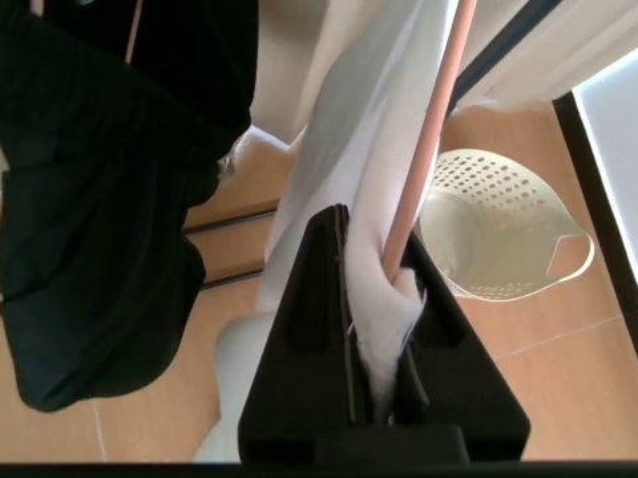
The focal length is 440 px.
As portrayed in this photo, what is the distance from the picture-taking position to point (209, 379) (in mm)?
1210

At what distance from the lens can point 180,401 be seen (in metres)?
1.19

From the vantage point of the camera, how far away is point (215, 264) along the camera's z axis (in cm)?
125.8

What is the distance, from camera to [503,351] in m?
1.35

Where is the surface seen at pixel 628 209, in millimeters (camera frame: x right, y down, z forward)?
(996, -96, 1366)

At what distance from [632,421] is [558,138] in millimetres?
982

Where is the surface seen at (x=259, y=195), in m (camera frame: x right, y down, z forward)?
(-0.178, -0.131, 1.312)

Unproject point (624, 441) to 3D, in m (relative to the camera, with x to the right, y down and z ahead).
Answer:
(0.961, 0.639, 1.332)

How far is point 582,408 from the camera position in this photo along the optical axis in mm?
1339

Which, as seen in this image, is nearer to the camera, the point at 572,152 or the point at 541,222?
the point at 541,222

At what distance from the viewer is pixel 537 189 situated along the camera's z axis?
1114 millimetres

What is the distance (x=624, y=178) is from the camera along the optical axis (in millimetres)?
1360

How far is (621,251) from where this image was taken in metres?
1.40

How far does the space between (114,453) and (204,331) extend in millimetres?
380

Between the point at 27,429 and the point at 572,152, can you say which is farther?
the point at 572,152

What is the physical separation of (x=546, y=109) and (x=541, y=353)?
0.88 meters

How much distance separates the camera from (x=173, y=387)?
119.8 cm

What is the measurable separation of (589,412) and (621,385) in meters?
0.15

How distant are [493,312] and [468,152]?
0.57 meters

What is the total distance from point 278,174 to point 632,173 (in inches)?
43.69
